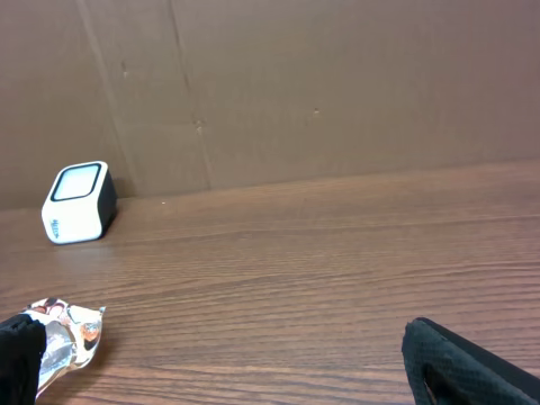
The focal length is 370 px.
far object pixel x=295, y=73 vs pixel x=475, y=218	pixel x=295, y=73
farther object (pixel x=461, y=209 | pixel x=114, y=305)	pixel x=461, y=209
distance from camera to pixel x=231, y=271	419 mm
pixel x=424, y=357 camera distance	90 mm
